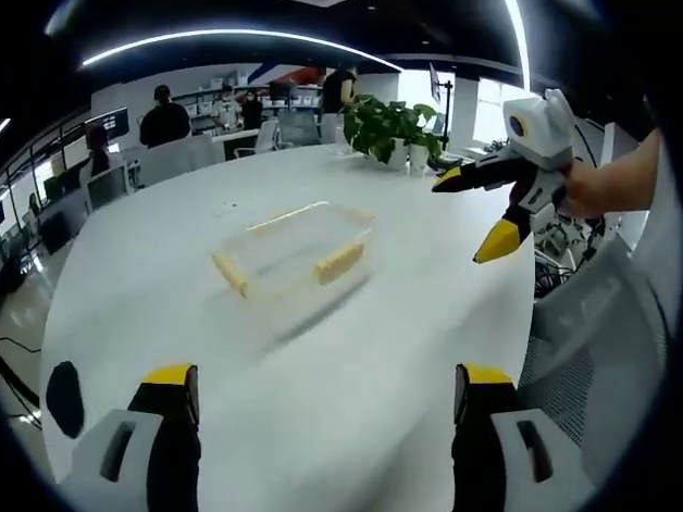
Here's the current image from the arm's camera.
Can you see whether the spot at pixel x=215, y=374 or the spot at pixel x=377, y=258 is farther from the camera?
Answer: The more distant is the spot at pixel x=377, y=258.
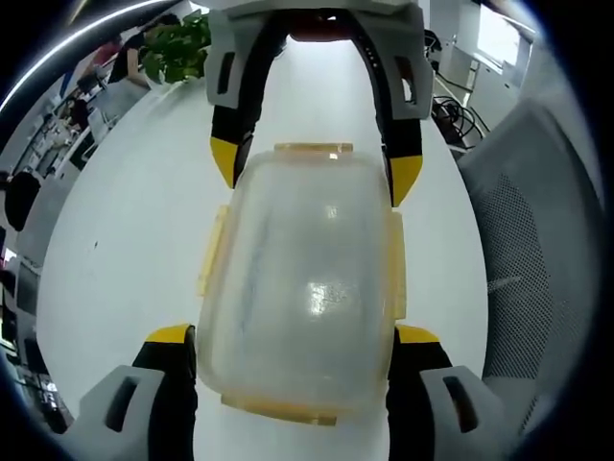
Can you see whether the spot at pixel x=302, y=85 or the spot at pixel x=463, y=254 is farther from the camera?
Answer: The more distant is the spot at pixel x=302, y=85.
